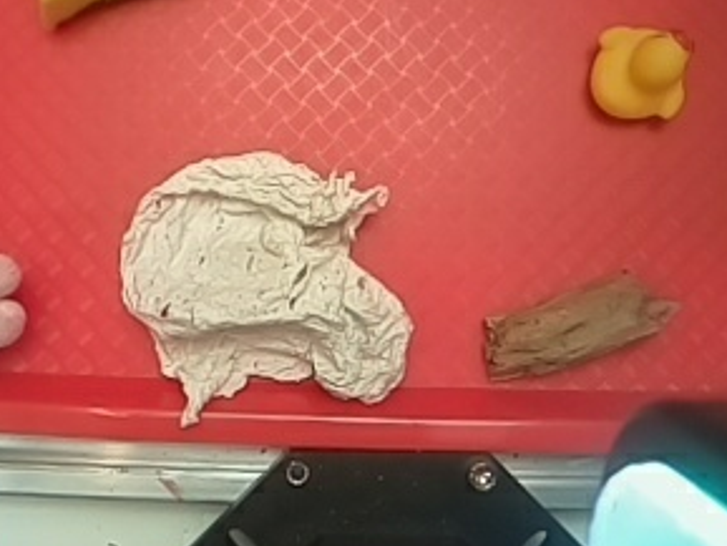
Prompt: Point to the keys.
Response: keys not found

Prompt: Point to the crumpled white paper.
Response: (x=252, y=273)

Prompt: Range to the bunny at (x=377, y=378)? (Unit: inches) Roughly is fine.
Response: not in view

